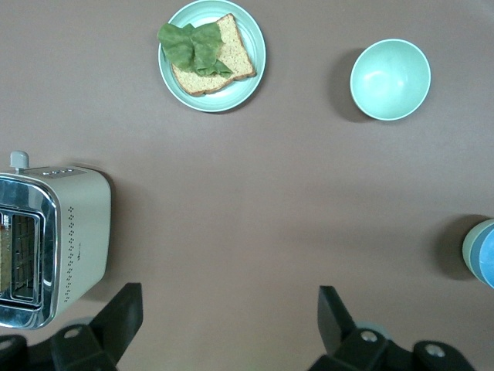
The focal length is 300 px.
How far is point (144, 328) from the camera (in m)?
0.666
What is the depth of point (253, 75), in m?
0.554
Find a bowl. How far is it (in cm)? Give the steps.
Pixel: (390, 77)
Edges: (390, 39), (390, 120)
Span in the image = 120 - 39 = 81 px
Real span ≈ 13.6 cm
Distance = focal length × real span / span in the image = 300 × 13.6 / 81 = 50.4 cm
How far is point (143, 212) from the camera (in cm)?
62.5
